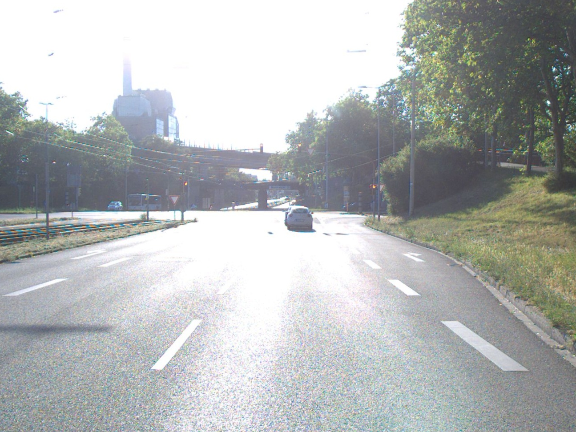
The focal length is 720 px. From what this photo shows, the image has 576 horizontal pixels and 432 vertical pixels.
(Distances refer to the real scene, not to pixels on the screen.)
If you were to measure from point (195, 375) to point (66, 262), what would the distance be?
14.6m

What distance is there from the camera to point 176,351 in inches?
304

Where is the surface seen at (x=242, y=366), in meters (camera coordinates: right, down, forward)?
(-0.43, 1.38, 6.94)

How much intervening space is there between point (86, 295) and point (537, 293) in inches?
293

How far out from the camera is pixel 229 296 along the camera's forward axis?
12.4m

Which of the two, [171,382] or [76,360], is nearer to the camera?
[171,382]

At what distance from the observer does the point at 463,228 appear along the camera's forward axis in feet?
120

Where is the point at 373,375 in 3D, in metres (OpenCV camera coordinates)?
(0.79, 1.40, 6.58)

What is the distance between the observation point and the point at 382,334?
8.67m

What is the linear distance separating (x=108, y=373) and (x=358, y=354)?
101 inches

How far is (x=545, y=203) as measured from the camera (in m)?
37.0

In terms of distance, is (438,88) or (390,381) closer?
(390,381)

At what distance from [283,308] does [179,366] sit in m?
3.98

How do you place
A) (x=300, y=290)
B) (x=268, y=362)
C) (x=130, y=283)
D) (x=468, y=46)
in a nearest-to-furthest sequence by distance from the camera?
(x=268, y=362)
(x=300, y=290)
(x=130, y=283)
(x=468, y=46)

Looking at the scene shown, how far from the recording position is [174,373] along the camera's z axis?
6709mm

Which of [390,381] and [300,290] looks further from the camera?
[300,290]

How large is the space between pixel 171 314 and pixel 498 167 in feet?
182

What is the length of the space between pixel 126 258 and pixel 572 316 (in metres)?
15.2

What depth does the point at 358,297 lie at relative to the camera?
39.7ft

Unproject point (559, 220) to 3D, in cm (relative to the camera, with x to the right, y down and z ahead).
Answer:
(1164, 19, 3024)

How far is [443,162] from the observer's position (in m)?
59.9

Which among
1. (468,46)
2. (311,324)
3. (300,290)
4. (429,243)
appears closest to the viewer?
(311,324)

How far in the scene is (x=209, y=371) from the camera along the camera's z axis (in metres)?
6.78
